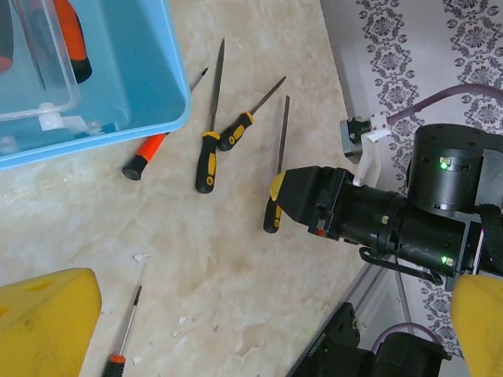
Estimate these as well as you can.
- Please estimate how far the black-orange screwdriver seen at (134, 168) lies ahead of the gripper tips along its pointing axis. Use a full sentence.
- Only counting the approach direction, the black-orange screwdriver seen at (134, 168) is forward of the fingertip plane by 0.185 m.
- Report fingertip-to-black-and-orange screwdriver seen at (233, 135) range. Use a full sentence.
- From the fingertips, the distance to the black-and-orange screwdriver seen at (233, 135) comes to 0.292 m.
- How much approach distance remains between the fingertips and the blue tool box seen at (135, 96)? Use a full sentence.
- Along the gripper's pointing direction, the blue tool box lies ahead of the fingertips by 0.215 m.
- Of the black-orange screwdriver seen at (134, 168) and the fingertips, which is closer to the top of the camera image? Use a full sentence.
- The black-orange screwdriver seen at (134, 168) is closer to the top edge than the fingertips.
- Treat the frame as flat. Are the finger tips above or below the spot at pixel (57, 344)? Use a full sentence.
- The finger tips appear above the spot at pixel (57, 344) in the frame.
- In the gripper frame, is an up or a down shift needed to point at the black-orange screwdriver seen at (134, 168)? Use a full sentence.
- In the end effector's frame, pointing straight at the black-orange screwdriver seen at (134, 168) requires the gripper to move down.
